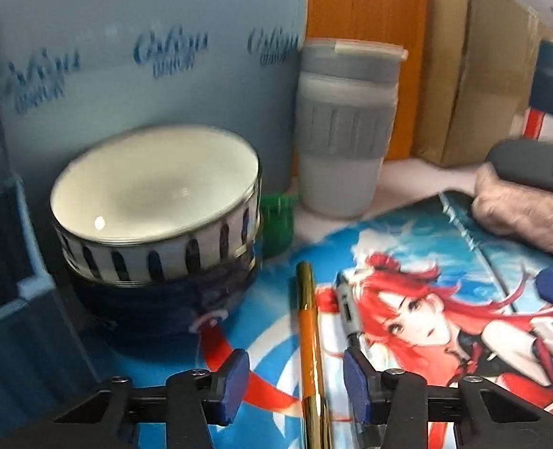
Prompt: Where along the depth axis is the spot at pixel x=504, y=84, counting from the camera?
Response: 0.416 metres, roughly.

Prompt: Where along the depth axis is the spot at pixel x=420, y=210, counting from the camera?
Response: 0.328 metres, roughly.

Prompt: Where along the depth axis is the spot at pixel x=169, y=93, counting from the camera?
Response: 0.217 metres, roughly.

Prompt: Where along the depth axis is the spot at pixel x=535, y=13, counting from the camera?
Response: 0.383 metres, roughly.

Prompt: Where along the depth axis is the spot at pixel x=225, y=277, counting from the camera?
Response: 0.161 metres, roughly.

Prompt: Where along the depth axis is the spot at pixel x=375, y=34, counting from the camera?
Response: 0.352 metres, roughly.

